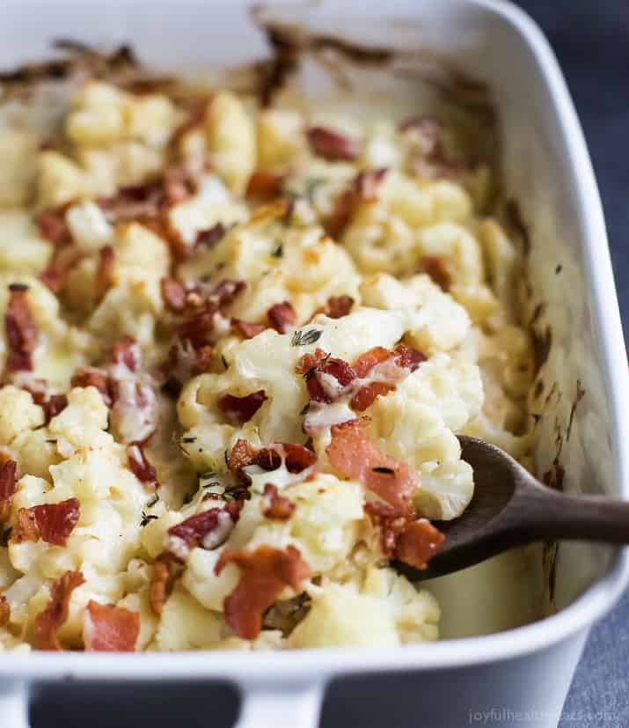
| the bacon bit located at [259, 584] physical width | 2 centimetres |
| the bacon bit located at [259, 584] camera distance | 39 centimetres |
